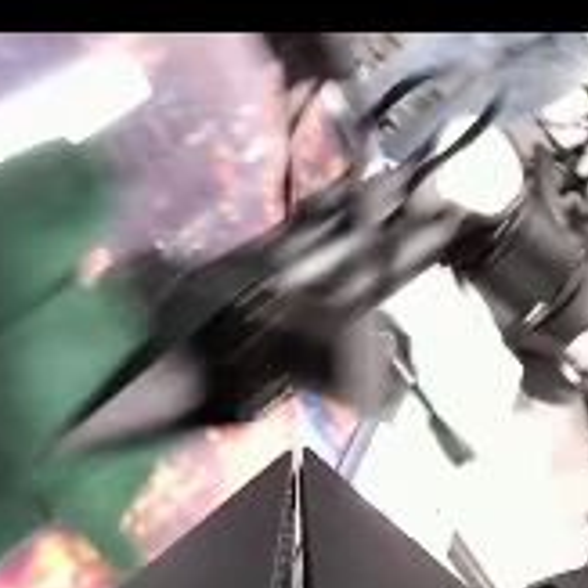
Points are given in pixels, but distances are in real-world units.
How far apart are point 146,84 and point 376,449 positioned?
1.350 ft

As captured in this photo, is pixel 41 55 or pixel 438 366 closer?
pixel 41 55

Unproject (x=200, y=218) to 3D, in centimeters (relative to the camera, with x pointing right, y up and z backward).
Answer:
(-8.2, 6.6, -76.4)

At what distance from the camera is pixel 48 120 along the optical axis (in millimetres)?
655

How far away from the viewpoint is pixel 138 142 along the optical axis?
733 millimetres

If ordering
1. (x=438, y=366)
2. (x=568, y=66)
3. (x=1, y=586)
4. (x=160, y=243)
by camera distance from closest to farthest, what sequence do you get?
(x=1, y=586) < (x=160, y=243) < (x=438, y=366) < (x=568, y=66)

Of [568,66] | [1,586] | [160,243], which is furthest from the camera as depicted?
[568,66]

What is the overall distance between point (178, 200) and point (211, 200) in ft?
0.150

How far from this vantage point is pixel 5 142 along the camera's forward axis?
611 millimetres

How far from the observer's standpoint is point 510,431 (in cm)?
113.9

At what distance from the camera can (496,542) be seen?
0.986 m

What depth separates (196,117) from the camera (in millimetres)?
811

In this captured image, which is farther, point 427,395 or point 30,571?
point 427,395

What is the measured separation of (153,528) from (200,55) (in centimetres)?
46.4

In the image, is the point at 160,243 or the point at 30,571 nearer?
the point at 30,571

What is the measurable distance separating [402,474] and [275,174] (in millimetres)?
333

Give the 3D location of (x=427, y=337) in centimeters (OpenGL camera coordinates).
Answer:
(14.6, -4.8, -94.9)

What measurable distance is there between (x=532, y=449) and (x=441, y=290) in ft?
1.057

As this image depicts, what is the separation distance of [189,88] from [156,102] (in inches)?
2.24

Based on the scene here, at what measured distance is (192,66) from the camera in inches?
32.79

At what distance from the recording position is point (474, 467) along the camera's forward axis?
1.019 m

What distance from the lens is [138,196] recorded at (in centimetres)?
71.0

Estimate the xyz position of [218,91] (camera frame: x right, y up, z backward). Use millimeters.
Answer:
(-73, 196, -853)
